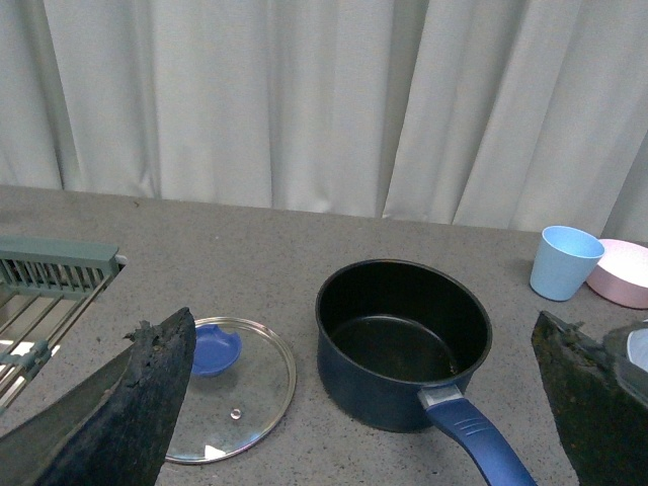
- camera depth of the blue knob at [215, 347] (millimetres): 385
- lens-to-dish rack at [51, 267] distance (millimetres): 601
- sensor-to-point [487, 64] distance (millimetres): 576
- depth of point [258, 232] (millimetres): 659
- estimated 3D distance, point [258, 232] to the blue knob at [215, 347] (millimetres): 300
- farther from lens, point [73, 461] or point [183, 112]: point [183, 112]
